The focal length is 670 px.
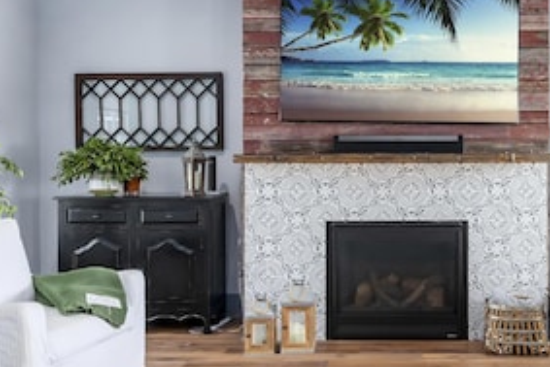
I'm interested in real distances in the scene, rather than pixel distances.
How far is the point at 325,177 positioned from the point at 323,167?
6cm

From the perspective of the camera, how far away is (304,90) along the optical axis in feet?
14.6

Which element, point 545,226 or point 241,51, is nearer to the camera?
point 545,226

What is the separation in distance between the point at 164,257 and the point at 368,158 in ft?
5.11

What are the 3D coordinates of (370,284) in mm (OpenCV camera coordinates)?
(631, 659, 4366)

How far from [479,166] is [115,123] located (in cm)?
270

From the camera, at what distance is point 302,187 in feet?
14.4

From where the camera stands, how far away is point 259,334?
166 inches

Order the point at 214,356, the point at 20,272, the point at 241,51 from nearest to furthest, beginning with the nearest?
the point at 20,272 → the point at 214,356 → the point at 241,51

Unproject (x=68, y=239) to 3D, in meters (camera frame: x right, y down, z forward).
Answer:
(-1.34, 0.37, 4.80)

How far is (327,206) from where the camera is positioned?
4375 mm

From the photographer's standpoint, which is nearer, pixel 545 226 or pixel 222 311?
pixel 545 226

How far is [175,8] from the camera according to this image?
510cm

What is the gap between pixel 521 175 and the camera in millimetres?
4126

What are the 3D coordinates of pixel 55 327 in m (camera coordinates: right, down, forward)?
(-0.94, 0.63, 3.20)

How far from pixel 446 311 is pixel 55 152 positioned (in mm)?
3112

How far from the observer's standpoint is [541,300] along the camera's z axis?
408 cm

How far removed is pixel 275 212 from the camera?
4429 millimetres

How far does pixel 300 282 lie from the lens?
440 cm

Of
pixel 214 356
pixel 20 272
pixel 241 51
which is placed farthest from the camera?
pixel 241 51

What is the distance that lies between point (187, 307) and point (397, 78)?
6.88ft

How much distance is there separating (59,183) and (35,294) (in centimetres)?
169

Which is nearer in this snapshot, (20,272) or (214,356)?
(20,272)
